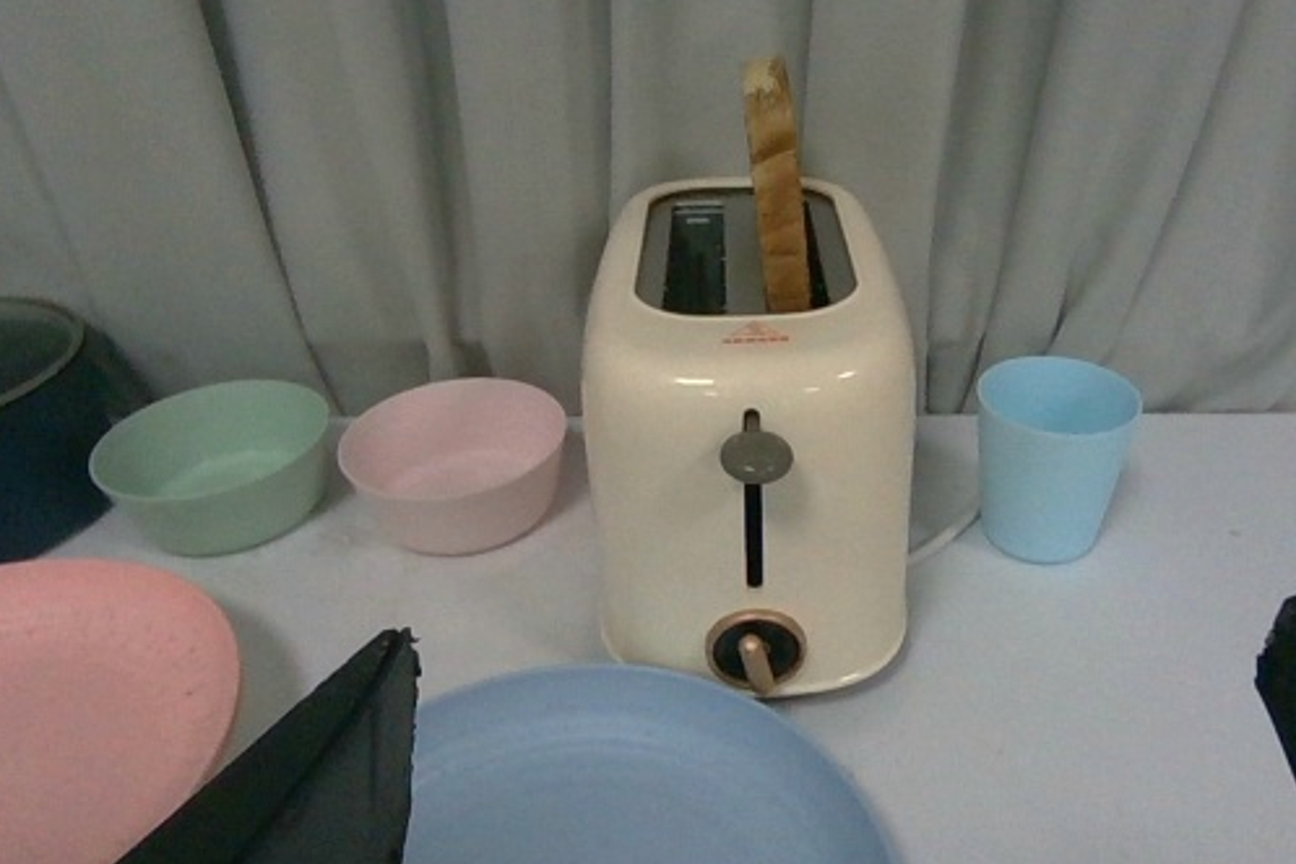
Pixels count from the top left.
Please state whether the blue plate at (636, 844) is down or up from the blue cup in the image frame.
down
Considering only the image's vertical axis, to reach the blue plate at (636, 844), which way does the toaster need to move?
down
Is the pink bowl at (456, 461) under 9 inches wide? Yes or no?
yes
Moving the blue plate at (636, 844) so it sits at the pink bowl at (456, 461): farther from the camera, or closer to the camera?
farther
